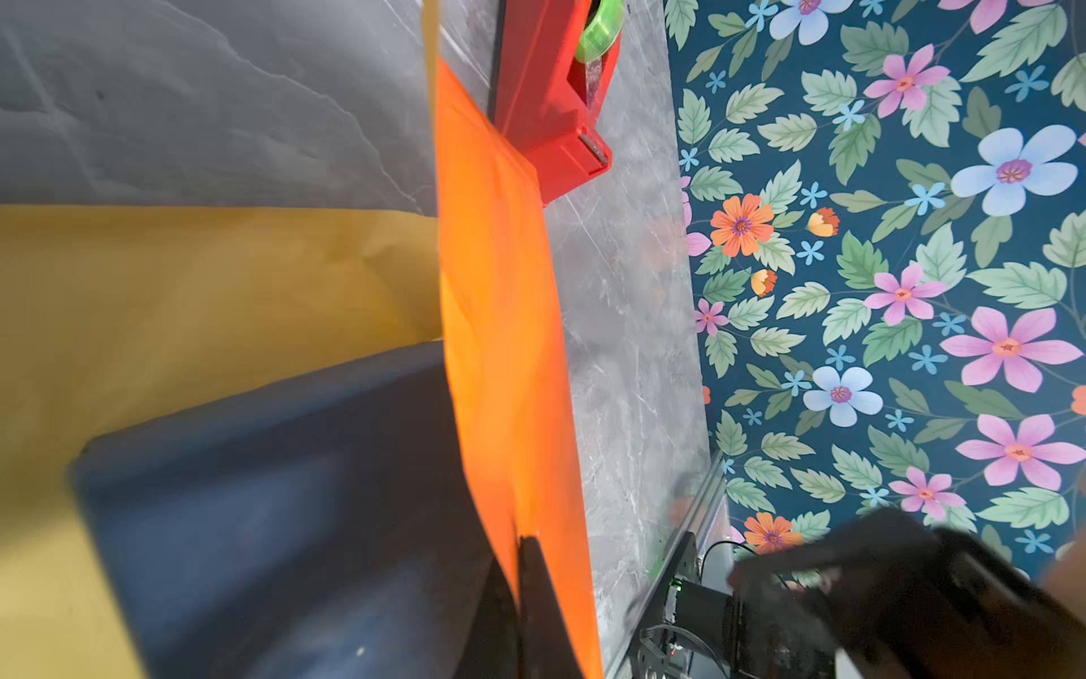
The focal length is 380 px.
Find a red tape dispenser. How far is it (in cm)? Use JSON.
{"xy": [560, 36], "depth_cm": 22.9}
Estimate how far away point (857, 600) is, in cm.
16.0
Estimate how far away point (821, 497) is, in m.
0.614
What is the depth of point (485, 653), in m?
0.060
